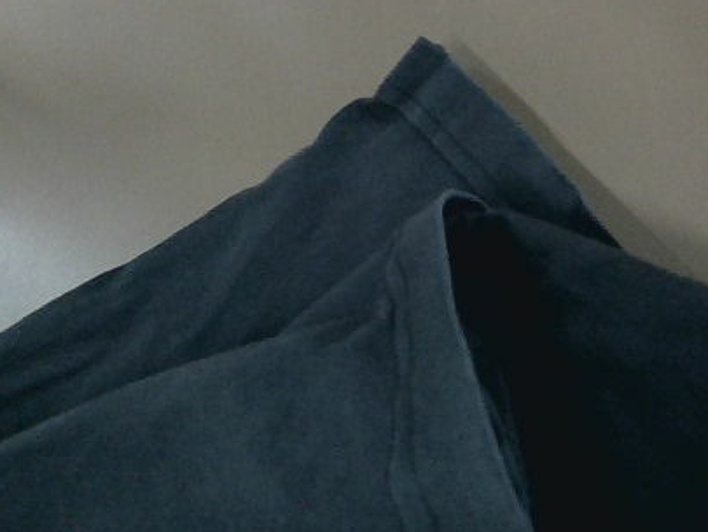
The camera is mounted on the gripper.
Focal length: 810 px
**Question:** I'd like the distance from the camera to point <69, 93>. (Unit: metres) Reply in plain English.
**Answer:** The distance from the camera to point <69, 93> is 0.344m.

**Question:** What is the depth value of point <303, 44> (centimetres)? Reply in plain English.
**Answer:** The range from the camera to point <303, 44> is 30.1cm.

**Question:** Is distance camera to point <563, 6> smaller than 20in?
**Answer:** yes

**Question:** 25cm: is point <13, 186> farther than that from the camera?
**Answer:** yes

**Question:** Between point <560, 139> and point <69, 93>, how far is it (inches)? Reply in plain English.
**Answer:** The real-world distance between point <69, 93> and point <560, 139> is approximately 8.4in.

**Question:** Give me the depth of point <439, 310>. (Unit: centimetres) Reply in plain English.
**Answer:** Point <439, 310> is at a depth of 20.2cm.

